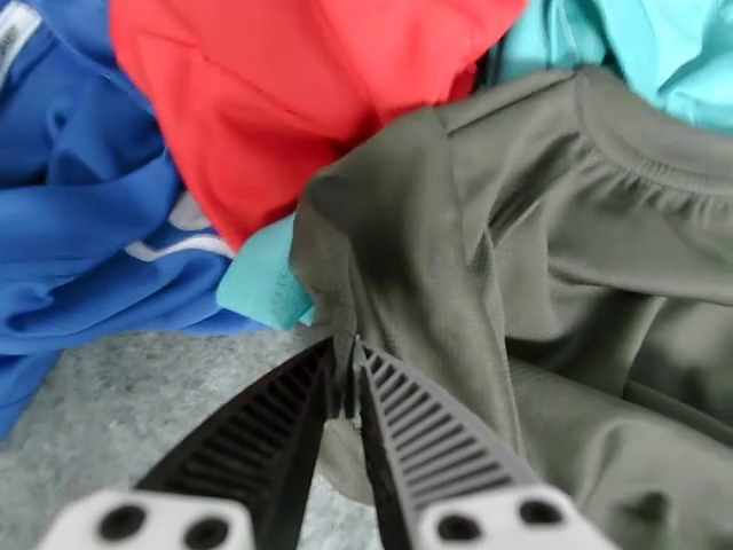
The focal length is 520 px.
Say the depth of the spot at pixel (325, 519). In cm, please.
It's about 17.5 centimetres away.
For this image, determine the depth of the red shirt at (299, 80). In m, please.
Around 0.136 metres.
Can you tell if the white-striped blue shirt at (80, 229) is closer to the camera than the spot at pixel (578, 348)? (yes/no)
Yes
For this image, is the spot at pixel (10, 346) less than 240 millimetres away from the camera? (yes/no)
Yes
